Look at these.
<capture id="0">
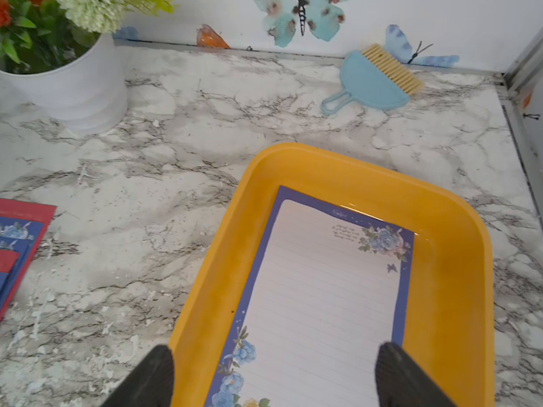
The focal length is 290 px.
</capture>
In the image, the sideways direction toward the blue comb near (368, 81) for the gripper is right.
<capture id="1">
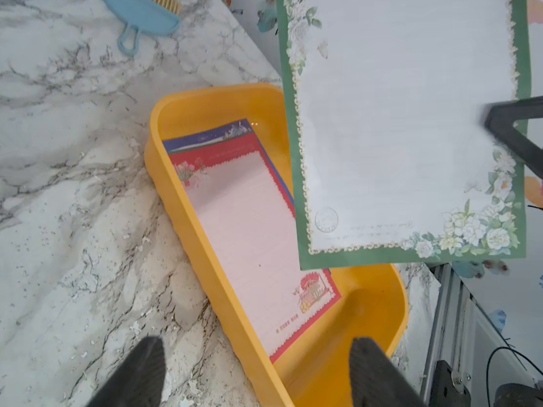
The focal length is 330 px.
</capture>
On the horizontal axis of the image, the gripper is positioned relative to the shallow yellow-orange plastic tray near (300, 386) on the left.
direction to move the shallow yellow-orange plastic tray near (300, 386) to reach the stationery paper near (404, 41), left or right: right
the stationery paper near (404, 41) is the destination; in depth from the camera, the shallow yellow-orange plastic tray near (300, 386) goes closer
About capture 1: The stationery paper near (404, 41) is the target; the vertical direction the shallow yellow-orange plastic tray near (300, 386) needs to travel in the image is up.
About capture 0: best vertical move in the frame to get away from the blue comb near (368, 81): down
